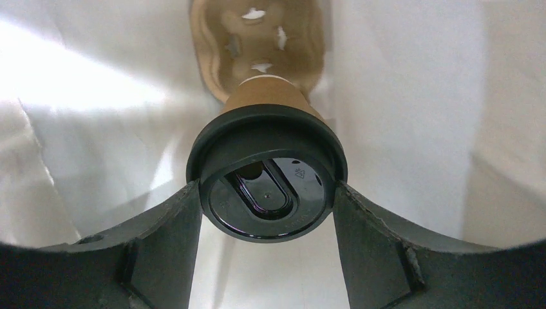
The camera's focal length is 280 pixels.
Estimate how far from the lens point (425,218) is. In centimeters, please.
29.1 centimeters
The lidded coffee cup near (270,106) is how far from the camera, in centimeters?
14.3 centimeters
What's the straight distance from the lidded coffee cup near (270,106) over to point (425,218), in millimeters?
237 millimeters
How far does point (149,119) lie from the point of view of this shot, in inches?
9.5 inches
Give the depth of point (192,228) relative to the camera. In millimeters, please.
123 millimeters
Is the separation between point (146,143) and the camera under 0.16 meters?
no
